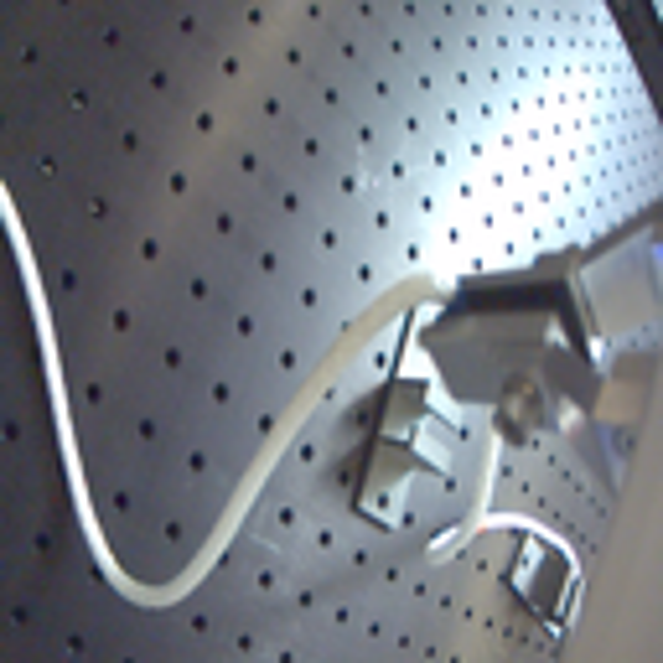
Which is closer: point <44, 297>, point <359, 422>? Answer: point <44, 297>
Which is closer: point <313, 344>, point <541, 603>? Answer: point <313, 344>
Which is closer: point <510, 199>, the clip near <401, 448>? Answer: the clip near <401, 448>
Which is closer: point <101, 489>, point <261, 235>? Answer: point <101, 489>
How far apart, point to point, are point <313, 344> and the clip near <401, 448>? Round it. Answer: 2 inches
